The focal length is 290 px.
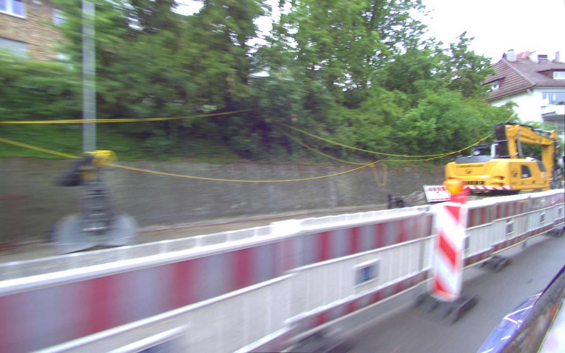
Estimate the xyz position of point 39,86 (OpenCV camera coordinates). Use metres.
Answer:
(-6.79, -2.37, 8.30)

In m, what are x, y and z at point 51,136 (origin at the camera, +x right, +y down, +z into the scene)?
(-6.15, -0.95, 7.91)

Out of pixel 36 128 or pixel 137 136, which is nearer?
pixel 36 128

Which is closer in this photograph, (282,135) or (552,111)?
(282,135)

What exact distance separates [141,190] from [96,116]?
249 cm

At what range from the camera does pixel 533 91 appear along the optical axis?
29.3 meters

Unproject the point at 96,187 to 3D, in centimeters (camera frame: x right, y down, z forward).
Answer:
(-511, 40, 817)

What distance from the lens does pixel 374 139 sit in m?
15.7

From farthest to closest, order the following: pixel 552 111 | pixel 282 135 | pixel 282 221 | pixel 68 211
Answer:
pixel 552 111 > pixel 282 135 > pixel 282 221 > pixel 68 211

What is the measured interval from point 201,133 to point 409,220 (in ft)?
29.3

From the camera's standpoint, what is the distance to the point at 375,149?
16.4 m

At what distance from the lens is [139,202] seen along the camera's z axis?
8.82m

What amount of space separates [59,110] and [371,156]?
13924 millimetres

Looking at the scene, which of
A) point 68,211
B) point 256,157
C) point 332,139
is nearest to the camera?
point 68,211

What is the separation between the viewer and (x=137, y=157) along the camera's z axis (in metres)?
9.19

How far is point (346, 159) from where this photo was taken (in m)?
15.1

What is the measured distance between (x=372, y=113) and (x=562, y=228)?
32.3ft

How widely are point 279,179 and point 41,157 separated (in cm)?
778

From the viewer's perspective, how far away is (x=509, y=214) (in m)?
5.26

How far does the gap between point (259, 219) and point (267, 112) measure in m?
3.96

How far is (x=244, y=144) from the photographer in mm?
11265

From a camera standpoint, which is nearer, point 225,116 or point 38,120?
point 38,120

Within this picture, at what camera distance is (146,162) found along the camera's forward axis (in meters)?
9.21
